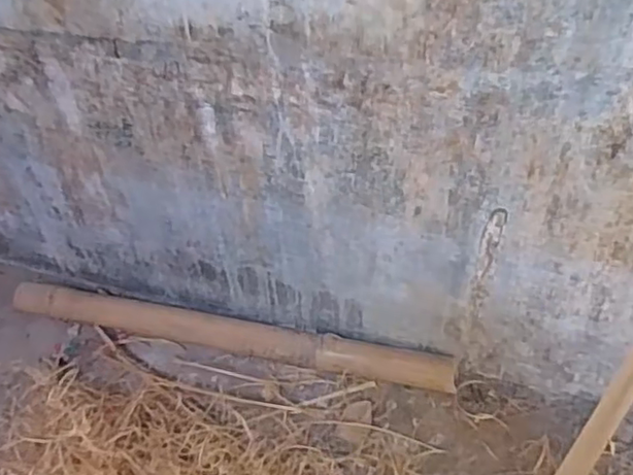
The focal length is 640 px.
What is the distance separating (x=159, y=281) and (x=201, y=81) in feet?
1.777

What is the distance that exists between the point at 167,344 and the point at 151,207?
12.04 inches

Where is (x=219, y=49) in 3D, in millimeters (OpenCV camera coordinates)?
(-130, -250, 846)

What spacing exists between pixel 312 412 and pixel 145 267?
0.453m

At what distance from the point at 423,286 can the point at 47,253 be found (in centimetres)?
84.8

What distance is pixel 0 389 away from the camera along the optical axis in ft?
3.622

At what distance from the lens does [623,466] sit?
1.017 metres

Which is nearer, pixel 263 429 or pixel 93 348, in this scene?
pixel 263 429

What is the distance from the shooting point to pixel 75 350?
4.124ft

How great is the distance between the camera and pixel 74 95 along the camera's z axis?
998 millimetres

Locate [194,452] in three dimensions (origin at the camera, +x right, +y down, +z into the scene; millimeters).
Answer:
(-189, 333, 989)

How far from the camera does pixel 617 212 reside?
82.2cm

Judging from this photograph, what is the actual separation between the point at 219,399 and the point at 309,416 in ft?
0.563

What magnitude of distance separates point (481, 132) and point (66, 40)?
608mm

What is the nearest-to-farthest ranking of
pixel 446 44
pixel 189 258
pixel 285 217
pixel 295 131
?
pixel 446 44 → pixel 295 131 → pixel 285 217 → pixel 189 258

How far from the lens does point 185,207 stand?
1116 mm

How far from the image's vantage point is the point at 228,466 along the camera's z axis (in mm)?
961

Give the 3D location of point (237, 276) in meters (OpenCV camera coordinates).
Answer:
(-0.149, 0.074, 1.208)

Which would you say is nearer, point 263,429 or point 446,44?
point 446,44

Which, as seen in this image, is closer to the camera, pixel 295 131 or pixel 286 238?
pixel 295 131

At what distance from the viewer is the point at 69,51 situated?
3.074ft

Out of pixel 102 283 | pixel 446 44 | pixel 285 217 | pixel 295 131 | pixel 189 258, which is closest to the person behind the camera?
pixel 446 44

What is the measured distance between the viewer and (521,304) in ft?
3.295
